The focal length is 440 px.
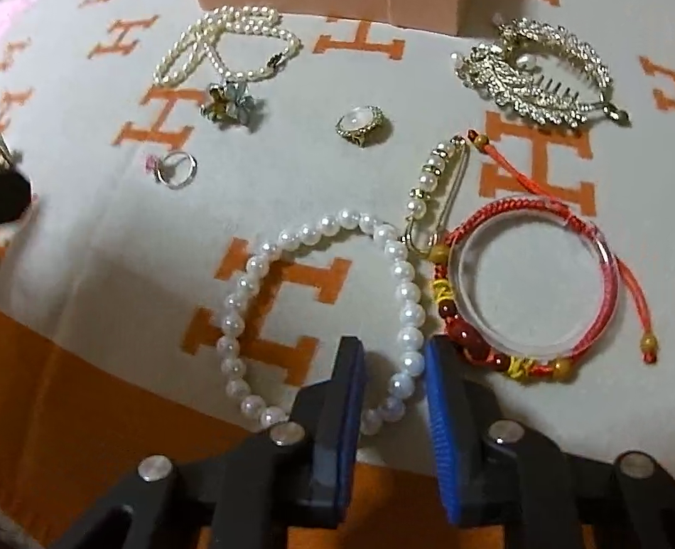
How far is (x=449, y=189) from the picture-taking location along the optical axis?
15.1cm

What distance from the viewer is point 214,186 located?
16.8 cm

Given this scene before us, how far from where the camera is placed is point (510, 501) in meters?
0.064

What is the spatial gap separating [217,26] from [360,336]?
20.1 centimetres

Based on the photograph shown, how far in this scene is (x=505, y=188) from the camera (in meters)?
0.148

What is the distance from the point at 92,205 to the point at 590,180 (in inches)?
8.40

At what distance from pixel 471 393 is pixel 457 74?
0.475ft

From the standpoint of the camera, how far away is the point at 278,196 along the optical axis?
0.161 meters

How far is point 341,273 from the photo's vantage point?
0.474 ft

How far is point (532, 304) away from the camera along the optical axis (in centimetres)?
12.9

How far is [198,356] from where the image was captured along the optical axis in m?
0.140

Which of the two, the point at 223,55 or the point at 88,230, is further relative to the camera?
the point at 223,55

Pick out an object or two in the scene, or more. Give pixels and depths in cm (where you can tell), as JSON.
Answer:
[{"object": "pearl pin", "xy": [437, 188], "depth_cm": 15.2}, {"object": "round white-stone ring", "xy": [360, 122]}, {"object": "pearl bracelet", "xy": [320, 315]}, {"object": "red cord bracelet", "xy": [533, 294]}, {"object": "glittering hair comb", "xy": [541, 76], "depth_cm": 15.7}]

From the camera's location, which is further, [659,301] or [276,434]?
[659,301]

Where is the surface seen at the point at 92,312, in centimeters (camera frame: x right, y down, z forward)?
(-9.8, 1.7, 15.3)

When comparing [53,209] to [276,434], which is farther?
[53,209]

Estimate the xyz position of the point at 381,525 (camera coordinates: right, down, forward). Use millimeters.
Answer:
(11, 73, 110)

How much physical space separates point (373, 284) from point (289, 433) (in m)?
0.071
